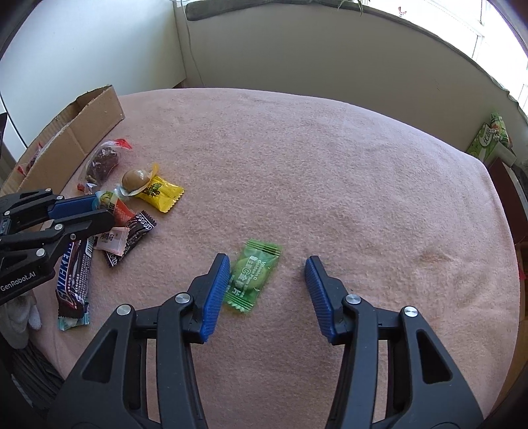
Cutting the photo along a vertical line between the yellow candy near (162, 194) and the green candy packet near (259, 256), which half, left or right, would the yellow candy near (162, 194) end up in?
Left
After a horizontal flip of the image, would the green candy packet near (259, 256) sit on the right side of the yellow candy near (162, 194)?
No
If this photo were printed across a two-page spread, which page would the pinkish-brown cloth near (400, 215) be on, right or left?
Right
